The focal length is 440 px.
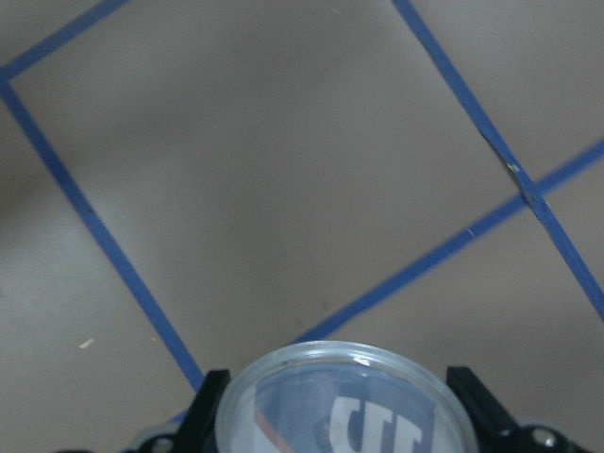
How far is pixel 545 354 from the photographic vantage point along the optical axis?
278mm

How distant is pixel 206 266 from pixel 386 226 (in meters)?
0.116

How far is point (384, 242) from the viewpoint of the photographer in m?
0.277

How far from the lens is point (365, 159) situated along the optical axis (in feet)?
0.911

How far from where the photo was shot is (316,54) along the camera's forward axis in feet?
0.912

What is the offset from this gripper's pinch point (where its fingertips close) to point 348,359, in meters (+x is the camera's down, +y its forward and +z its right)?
(-0.005, 0.016, 0.006)

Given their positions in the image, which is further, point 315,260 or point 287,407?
point 315,260

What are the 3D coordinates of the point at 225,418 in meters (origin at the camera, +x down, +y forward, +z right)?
(0.061, 0.140, -0.025)

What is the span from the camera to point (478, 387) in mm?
133

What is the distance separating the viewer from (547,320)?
278 millimetres

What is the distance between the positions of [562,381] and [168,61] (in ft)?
1.057

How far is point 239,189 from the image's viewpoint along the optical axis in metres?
0.276

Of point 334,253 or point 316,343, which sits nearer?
point 316,343

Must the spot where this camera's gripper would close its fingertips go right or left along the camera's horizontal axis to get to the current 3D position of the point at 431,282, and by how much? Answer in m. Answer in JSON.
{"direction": "right", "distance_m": 0.069}

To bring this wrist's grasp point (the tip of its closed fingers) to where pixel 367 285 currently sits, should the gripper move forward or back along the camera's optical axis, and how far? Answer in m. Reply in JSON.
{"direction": "forward", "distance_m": 0.116}

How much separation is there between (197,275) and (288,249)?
59 millimetres

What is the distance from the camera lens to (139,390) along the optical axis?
0.273 metres

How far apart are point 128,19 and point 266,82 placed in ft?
0.314

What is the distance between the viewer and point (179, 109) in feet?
0.905

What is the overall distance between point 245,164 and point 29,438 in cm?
21.7

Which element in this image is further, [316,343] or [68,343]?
[68,343]

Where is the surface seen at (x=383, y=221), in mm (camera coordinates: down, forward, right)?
(-4, 277, 51)

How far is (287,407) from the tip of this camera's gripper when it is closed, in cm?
2.5

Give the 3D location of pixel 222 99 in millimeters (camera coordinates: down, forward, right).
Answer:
(-81, 276, -51)
